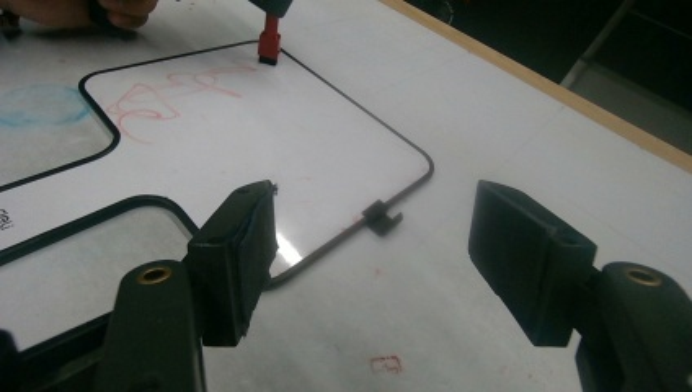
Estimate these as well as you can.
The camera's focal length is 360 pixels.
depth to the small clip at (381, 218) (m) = 0.209
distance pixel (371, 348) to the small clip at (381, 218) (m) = 0.076
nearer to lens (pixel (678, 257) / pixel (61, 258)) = pixel (61, 258)
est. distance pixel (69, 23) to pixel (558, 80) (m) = 1.622
